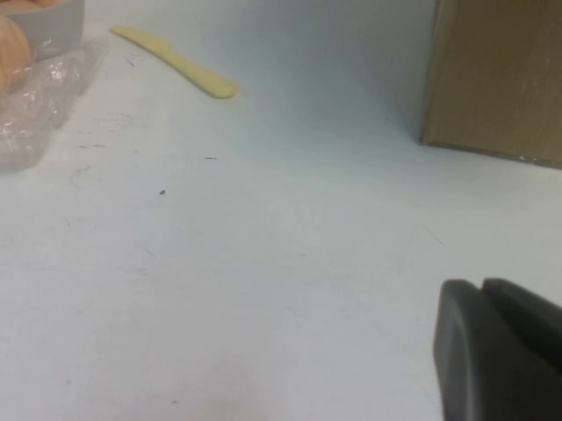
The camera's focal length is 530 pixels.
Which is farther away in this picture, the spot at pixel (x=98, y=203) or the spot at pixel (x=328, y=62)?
spot at pixel (x=328, y=62)

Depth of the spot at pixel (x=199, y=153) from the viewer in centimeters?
36.7

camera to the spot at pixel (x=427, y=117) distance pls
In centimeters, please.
36.0

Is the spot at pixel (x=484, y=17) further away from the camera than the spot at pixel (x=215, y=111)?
no

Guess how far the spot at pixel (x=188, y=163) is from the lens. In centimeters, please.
35.8

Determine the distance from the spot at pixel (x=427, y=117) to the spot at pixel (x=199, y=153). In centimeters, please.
15.7

